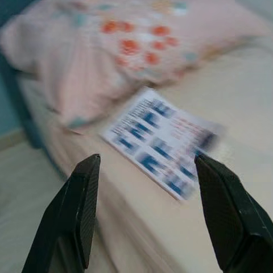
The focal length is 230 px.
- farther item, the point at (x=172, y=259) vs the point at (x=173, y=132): point at (x=173, y=132)
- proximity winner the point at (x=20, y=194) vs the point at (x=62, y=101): point at (x=62, y=101)
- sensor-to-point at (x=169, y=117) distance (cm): 45.0
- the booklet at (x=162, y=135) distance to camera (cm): 43.2
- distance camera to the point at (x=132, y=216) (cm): 36.9
